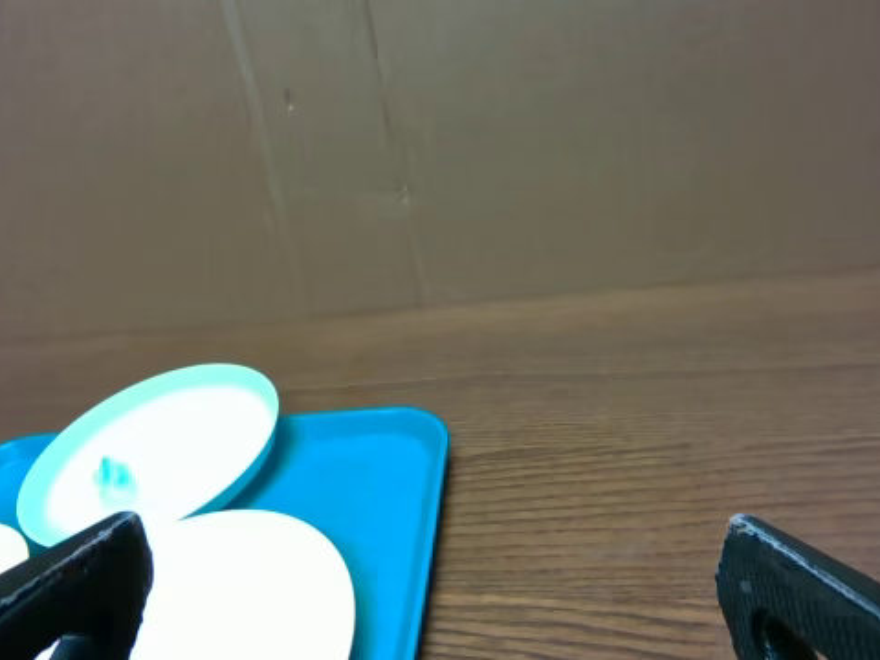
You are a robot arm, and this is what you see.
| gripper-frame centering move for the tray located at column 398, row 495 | 2.2 centimeters to the left, 18.3 centimeters down |
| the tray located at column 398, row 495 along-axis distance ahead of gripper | 22.8 centimeters |
